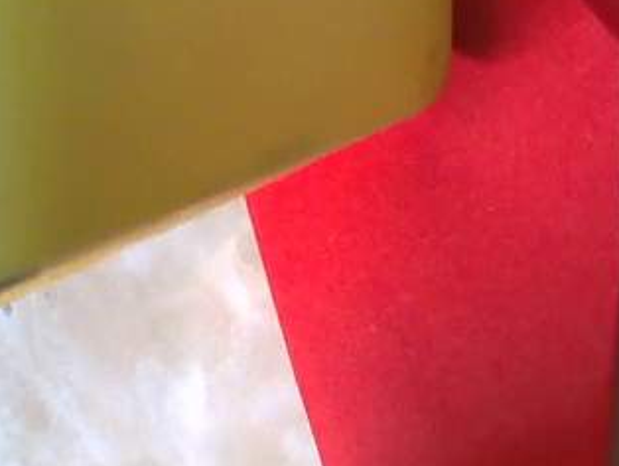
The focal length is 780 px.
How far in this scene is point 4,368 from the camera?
6.88 inches

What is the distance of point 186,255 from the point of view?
11.0cm

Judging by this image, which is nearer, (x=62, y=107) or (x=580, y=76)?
(x=62, y=107)

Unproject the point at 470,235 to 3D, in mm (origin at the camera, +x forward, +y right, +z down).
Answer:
(67, 14, 0)

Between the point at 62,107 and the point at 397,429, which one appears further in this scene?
the point at 397,429

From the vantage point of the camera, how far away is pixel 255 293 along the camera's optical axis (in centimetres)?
9.9

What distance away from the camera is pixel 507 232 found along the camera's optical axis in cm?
6.4

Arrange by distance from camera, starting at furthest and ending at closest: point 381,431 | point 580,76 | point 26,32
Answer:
point 381,431 > point 580,76 > point 26,32

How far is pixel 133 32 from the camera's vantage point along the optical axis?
0.040 meters

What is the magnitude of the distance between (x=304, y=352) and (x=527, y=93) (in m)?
0.040

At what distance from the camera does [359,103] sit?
0.173ft

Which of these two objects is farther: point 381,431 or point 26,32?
point 381,431

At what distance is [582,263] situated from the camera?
0.197 ft

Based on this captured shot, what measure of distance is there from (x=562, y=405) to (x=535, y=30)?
1.18 inches

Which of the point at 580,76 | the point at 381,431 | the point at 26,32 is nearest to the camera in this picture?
the point at 26,32

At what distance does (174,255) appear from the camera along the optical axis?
0.369 ft

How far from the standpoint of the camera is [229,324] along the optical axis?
104 millimetres

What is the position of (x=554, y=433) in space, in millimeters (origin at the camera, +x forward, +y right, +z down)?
(64, 21, 17)

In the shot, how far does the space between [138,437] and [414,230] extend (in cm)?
7.8

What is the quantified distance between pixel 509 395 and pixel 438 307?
1.0 cm

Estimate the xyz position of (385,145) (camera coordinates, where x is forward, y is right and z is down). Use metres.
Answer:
(0.073, 0.007, -0.008)

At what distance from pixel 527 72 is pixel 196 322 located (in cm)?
6.4
